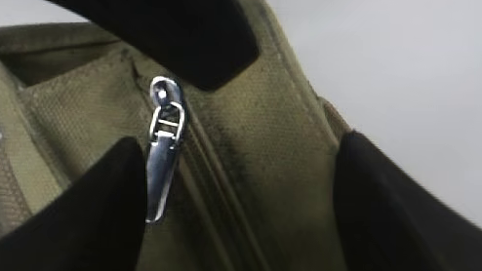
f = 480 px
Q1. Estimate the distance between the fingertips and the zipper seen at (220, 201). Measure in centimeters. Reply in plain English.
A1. Right now, the zipper seen at (220, 201) is 2.6 centimeters from the gripper tips.

